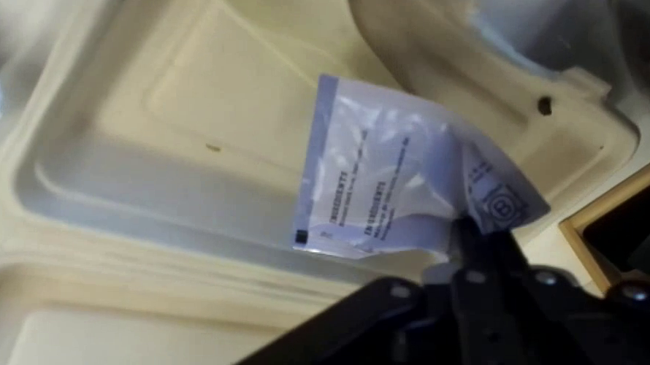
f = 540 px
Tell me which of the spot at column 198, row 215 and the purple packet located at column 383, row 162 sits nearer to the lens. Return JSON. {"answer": "purple packet located at column 383, row 162"}
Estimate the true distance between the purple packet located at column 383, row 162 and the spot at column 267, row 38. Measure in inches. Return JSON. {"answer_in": 2.3}
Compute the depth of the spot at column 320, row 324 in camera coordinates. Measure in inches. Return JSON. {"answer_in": 4.2}
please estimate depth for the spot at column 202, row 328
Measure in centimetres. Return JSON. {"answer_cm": 27.2}
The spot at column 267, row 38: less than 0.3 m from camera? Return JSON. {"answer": true}
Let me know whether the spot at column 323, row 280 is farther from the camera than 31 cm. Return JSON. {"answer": false}
